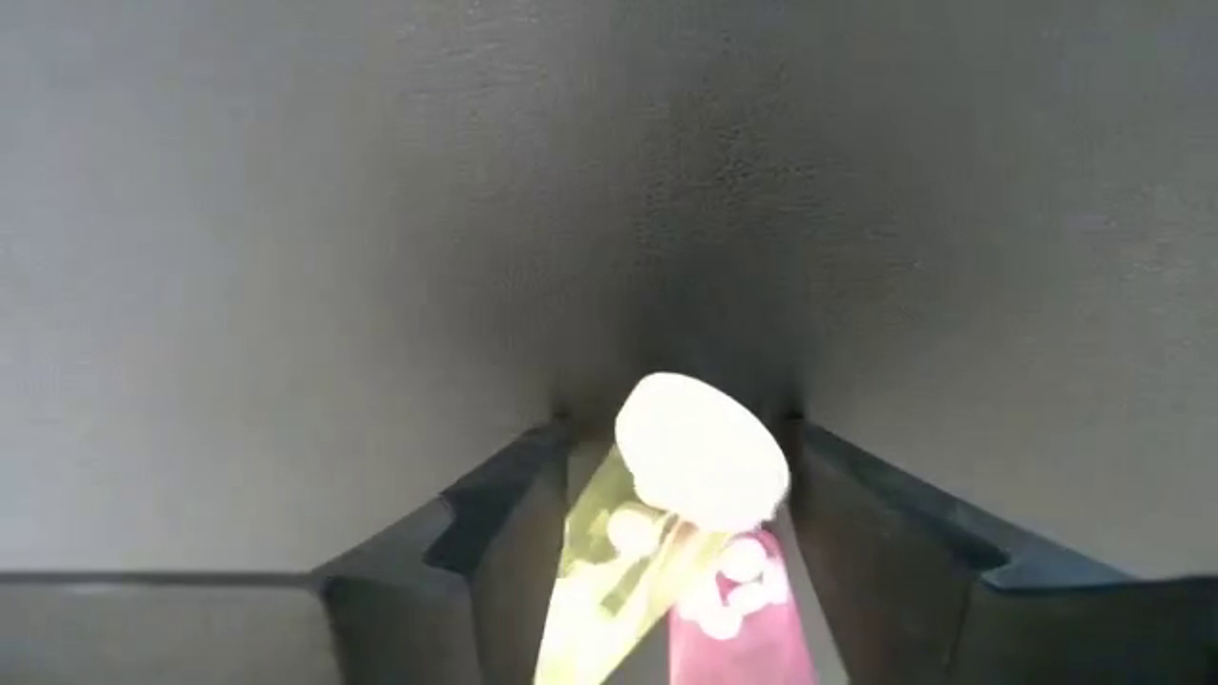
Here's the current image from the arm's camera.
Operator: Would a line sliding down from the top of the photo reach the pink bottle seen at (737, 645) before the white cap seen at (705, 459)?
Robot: no
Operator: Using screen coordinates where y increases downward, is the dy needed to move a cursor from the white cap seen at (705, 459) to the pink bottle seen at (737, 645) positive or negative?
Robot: positive
